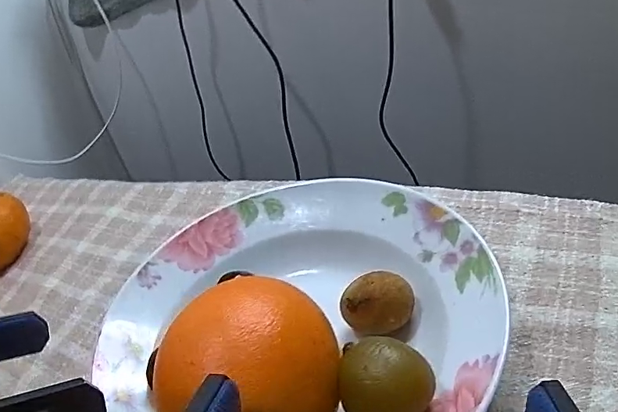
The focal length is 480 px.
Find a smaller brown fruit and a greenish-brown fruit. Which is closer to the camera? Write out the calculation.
Smaller brown fruit: pixel (378, 302), depth ≈ 19.5 cm
Greenish-brown fruit: pixel (386, 385), depth ≈ 14.4 cm
Depths: 14.4 < 19.5
Answer: greenish-brown fruit
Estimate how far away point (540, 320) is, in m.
0.21
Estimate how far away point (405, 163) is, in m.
0.50
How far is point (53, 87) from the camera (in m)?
0.49
